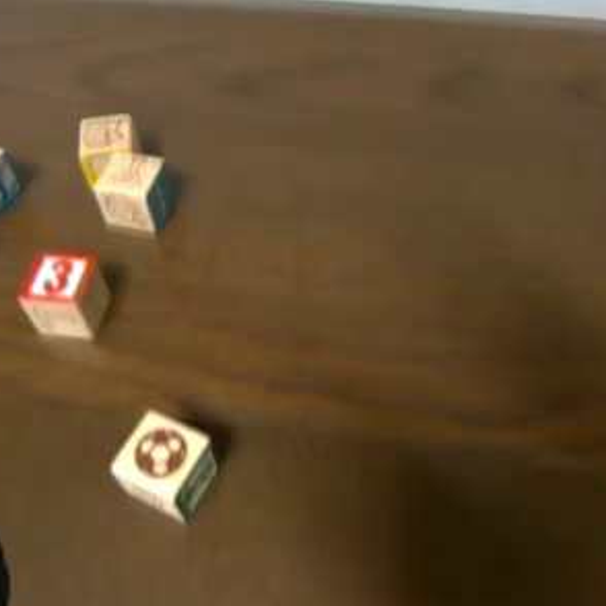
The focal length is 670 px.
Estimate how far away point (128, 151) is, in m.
0.365
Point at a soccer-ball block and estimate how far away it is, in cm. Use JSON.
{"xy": [161, 468], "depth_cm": 26.6}
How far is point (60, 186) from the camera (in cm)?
39.4
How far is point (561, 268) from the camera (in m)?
0.355
